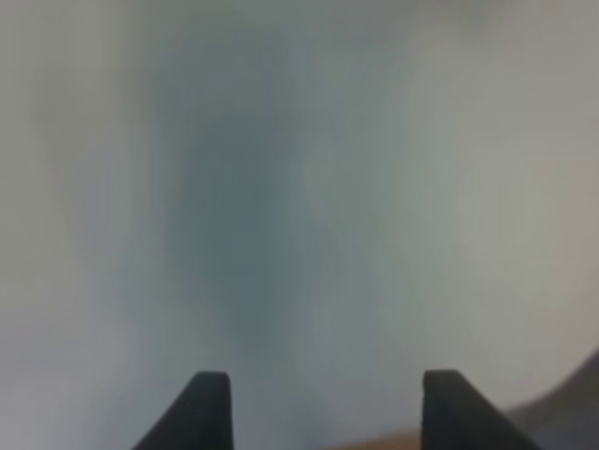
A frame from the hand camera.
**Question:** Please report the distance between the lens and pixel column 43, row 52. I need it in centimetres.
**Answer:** 32.8

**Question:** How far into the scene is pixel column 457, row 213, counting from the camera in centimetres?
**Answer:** 31.3

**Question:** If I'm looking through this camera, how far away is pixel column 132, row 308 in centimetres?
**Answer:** 35.5

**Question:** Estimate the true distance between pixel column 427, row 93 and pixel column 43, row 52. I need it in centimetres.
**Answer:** 17.9

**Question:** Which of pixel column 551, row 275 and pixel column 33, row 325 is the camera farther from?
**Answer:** pixel column 33, row 325

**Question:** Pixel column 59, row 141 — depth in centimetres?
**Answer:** 33.8

